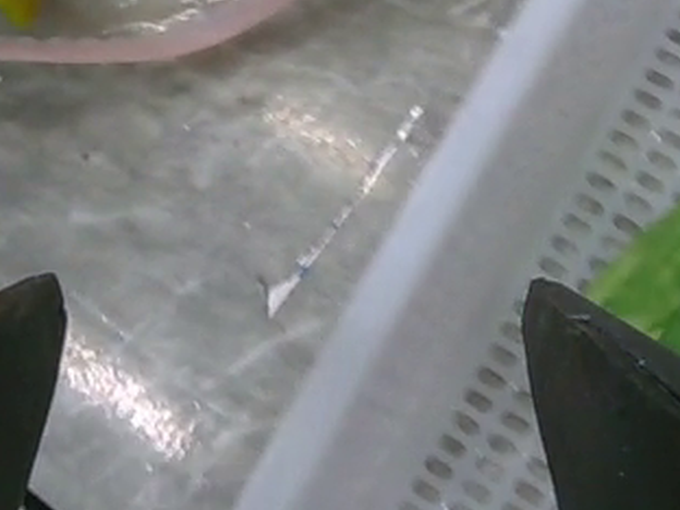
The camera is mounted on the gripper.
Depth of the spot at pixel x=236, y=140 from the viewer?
approximately 34 cm
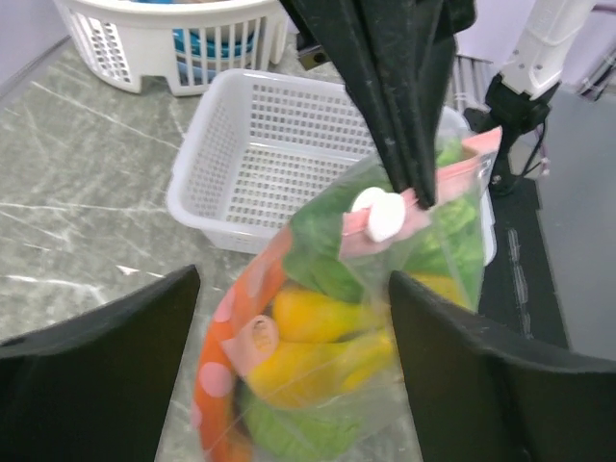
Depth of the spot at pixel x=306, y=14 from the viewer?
approximately 12 cm
